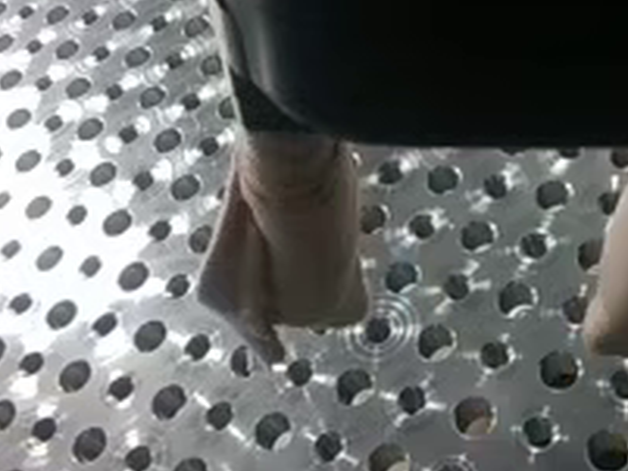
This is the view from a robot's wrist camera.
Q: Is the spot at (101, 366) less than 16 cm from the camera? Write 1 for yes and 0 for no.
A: 0
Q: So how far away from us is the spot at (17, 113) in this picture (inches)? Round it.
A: 12 in
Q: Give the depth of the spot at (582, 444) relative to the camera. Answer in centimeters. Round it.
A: 18 cm
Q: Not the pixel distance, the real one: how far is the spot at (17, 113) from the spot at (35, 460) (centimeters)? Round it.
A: 12 cm
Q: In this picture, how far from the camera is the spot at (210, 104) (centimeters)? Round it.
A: 27 cm
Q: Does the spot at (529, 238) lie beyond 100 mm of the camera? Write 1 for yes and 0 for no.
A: 1
